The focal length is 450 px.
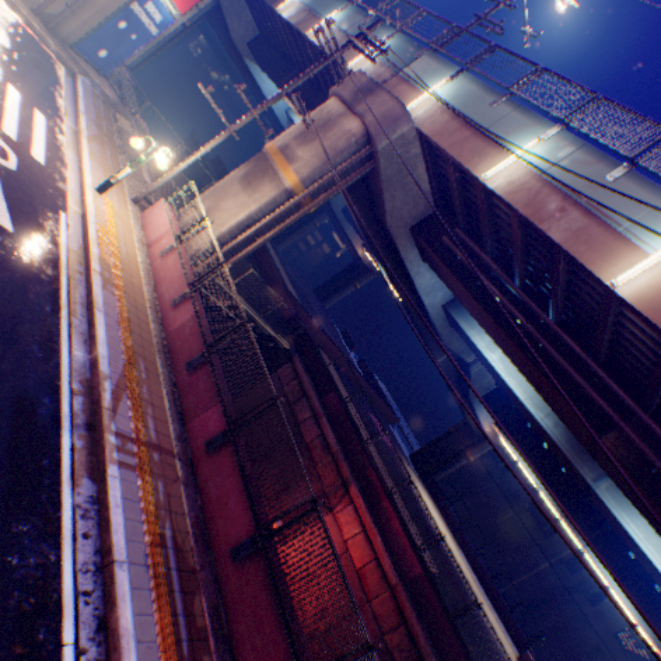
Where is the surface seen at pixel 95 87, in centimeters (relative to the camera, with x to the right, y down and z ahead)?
(-1016, -1051, 2131)

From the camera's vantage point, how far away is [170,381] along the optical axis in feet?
34.2

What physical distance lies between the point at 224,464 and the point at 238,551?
1.76 metres

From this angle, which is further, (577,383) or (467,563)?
(467,563)

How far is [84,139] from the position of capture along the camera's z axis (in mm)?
15716

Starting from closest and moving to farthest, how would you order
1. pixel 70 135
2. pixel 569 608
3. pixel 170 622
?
pixel 170 622
pixel 70 135
pixel 569 608

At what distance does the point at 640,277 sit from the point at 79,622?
11.4m

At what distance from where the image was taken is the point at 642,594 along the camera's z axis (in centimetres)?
2076

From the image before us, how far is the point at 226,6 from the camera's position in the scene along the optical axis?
3370 cm

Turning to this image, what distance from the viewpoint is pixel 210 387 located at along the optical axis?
33.0ft

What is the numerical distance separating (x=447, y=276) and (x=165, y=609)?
45.9 feet

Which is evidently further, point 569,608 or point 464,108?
point 569,608

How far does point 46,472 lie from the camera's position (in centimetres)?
633

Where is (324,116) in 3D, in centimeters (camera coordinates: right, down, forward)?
(-15, -762, 1688)

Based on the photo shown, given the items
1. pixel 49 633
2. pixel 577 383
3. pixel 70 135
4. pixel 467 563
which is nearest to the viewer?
pixel 49 633

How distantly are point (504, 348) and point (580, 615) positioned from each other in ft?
123

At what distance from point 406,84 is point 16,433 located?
16.5 meters

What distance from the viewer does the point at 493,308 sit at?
567 inches

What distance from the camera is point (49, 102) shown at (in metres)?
15.6

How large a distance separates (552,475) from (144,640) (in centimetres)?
2585

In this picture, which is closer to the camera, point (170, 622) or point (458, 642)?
point (170, 622)

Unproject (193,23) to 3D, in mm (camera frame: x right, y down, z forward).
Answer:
(-9435, -21460, 34179)

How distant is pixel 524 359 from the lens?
1331 cm
